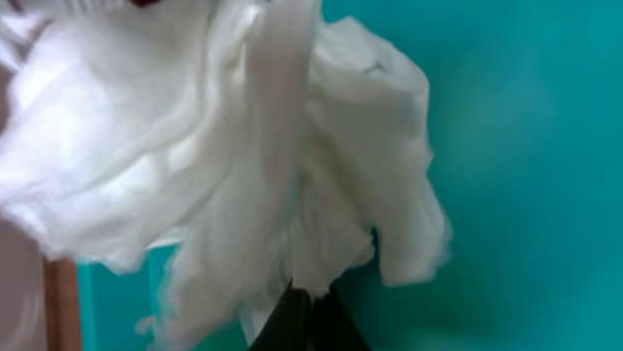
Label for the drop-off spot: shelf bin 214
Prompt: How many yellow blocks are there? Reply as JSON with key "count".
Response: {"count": 0}

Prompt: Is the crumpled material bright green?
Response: No, the crumpled material is white.

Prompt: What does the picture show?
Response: A blurry close-up of crumpled white, tissue-like material over a teal surface, with a dark gripper tip at the bottom edge.

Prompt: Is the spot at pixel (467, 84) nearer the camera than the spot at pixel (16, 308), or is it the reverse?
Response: spot at pixel (467, 84)

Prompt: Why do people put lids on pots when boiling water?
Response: A lid traps heat, so the water boils faster.

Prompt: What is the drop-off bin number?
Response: Bin 214

